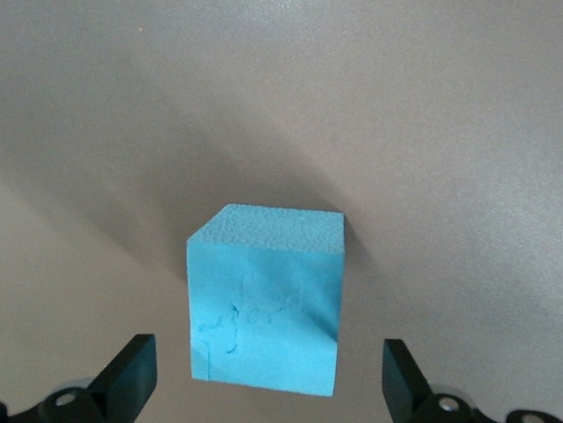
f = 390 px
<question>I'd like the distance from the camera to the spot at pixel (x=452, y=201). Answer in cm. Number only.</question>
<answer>18.1</answer>
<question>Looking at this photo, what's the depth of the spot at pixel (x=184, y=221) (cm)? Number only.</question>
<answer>20.6</answer>
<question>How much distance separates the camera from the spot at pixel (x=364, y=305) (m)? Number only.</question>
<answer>0.202</answer>
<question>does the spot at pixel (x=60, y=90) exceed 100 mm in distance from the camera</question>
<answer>yes</answer>
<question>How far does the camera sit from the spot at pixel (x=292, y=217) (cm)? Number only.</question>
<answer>18.0</answer>
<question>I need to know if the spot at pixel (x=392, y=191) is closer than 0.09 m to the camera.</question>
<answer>no</answer>
